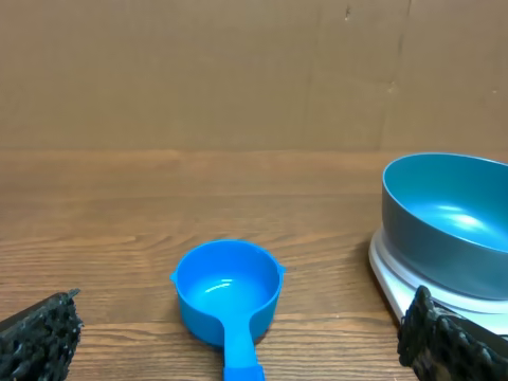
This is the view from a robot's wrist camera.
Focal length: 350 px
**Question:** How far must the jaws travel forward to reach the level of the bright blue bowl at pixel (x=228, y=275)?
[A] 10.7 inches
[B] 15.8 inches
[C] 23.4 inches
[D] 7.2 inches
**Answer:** D

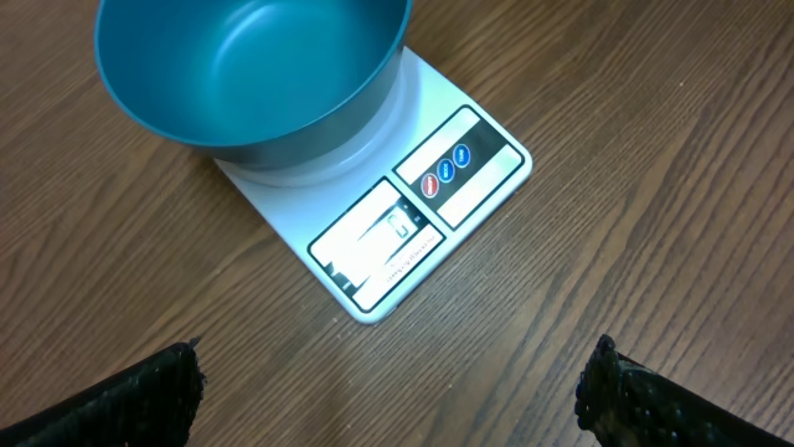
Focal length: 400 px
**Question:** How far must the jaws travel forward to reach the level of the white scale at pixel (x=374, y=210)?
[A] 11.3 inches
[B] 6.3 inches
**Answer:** B

